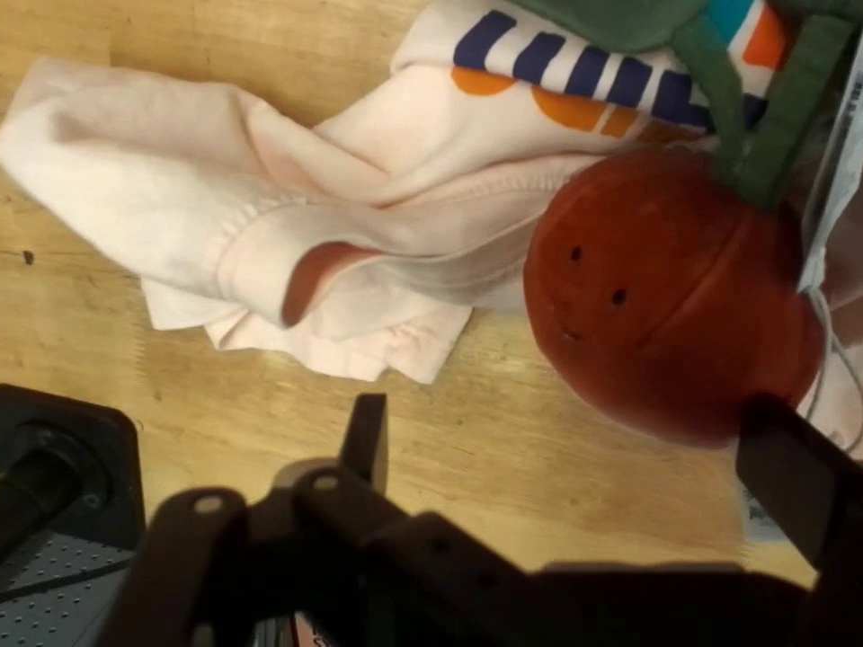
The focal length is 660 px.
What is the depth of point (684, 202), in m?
0.152
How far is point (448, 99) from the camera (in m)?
0.187
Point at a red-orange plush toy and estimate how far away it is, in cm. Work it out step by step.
Location: (676, 326)
Opposite edges: (547, 211), (805, 391)
Span in the image = √((805 − 547)² + (391 − 211)²) = 315 px
True span ≈ 7.5 cm
Depth = focal length × true span ÷ span in the image = 660 × 7.5 ÷ 315 = 15.7 cm
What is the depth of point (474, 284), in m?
0.202
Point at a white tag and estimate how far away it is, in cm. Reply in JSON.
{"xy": [848, 145], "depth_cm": 14.0}
